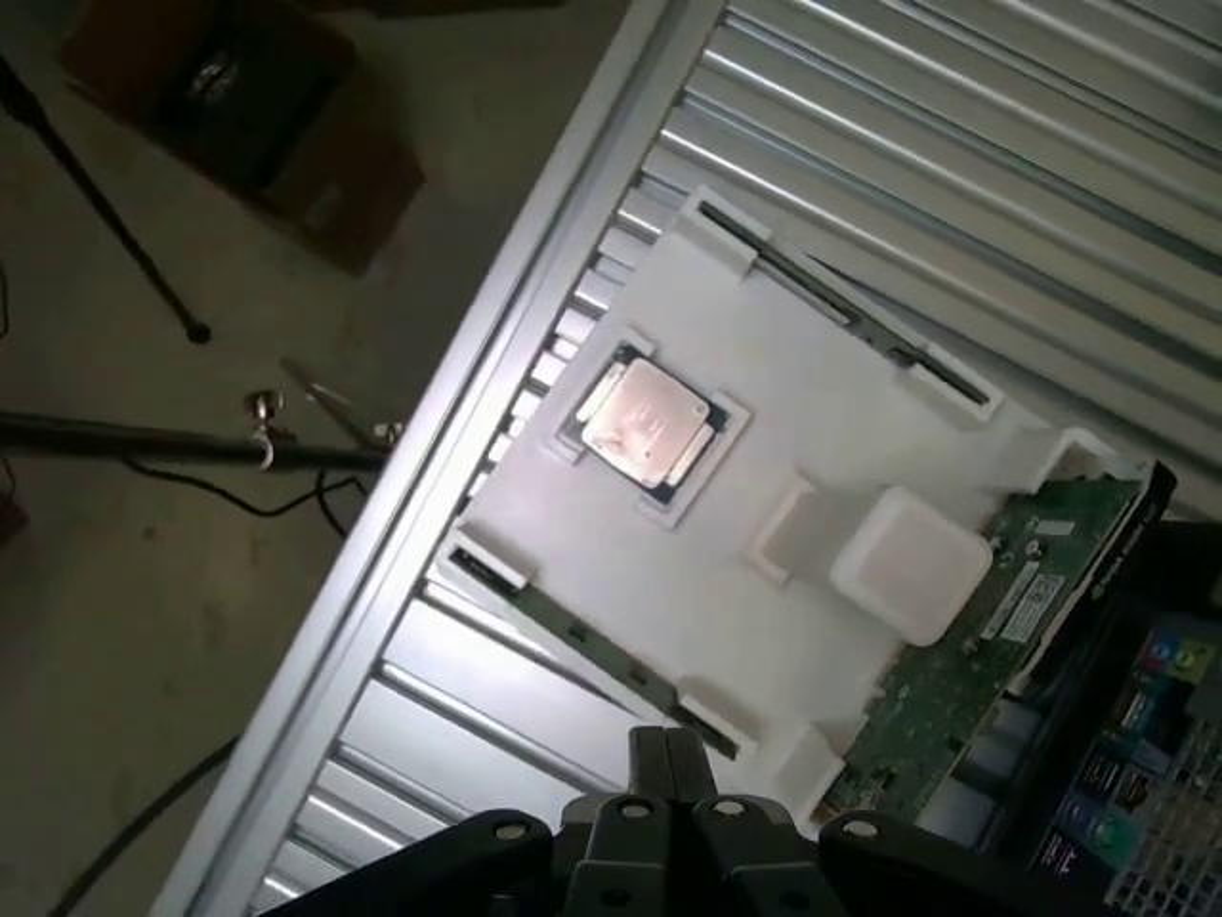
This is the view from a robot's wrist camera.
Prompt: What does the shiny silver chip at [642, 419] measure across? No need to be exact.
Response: 2 inches.

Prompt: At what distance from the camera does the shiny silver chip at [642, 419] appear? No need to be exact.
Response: 12 inches.

